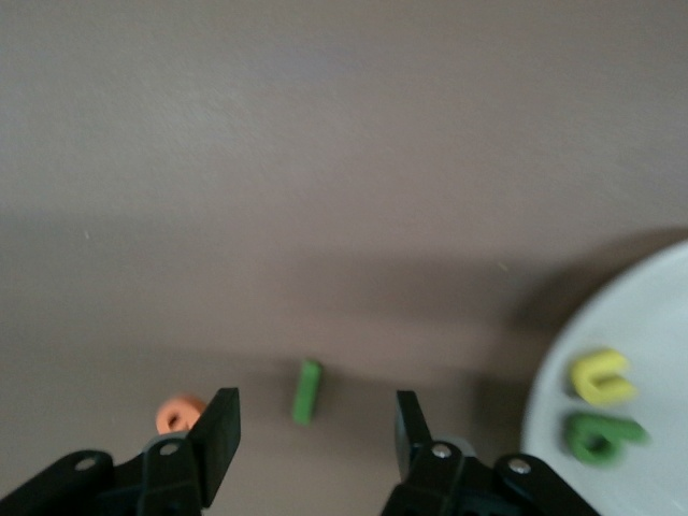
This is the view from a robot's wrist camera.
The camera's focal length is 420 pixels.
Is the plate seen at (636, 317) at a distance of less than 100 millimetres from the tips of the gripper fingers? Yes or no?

no

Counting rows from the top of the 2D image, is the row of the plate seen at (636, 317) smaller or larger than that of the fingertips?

smaller

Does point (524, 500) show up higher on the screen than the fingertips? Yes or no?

no

